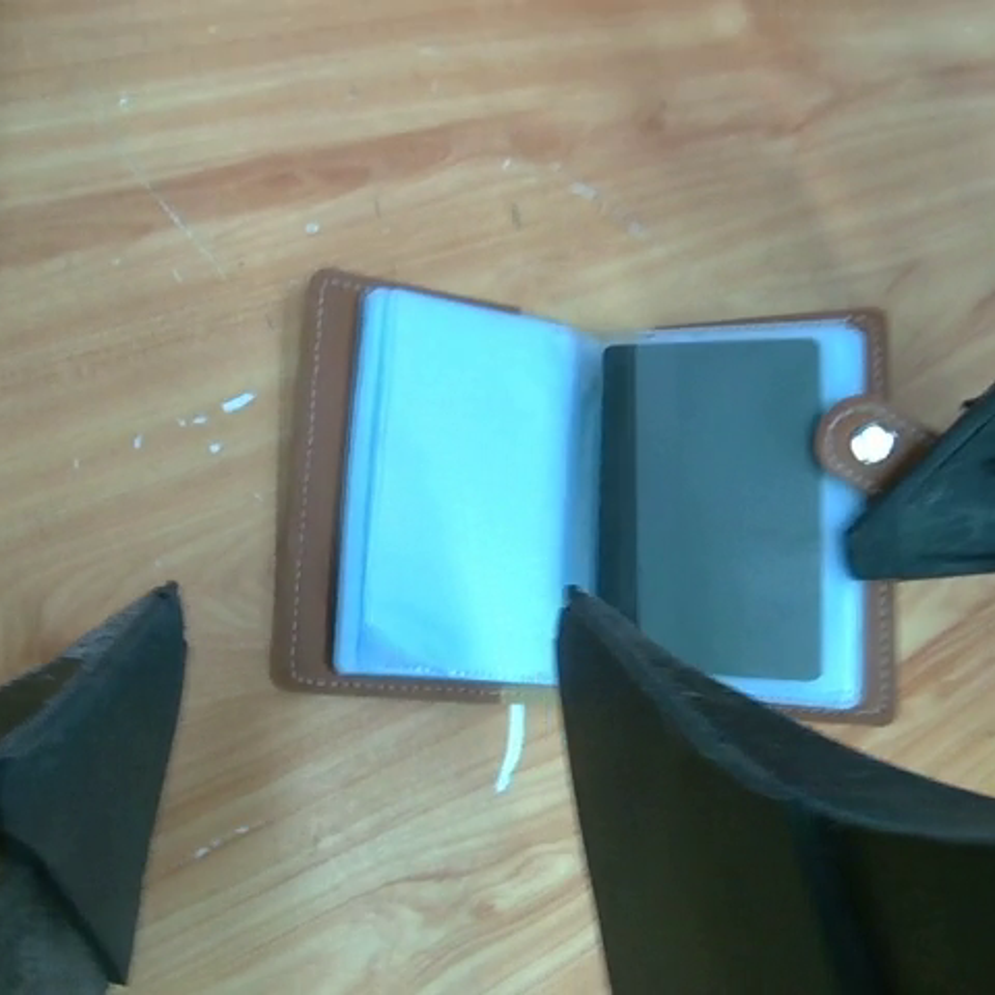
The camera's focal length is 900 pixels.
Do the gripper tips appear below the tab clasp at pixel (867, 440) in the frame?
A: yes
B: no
A: yes
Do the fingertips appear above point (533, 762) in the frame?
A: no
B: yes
B: yes
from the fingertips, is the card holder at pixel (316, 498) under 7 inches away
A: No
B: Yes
B: Yes
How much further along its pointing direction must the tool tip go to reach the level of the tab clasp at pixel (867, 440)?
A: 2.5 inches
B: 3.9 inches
A: 2.5 inches
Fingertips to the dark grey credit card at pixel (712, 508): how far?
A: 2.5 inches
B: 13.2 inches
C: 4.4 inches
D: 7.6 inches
C: 4.4 inches
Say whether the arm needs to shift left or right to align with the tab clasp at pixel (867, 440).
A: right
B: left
A: right
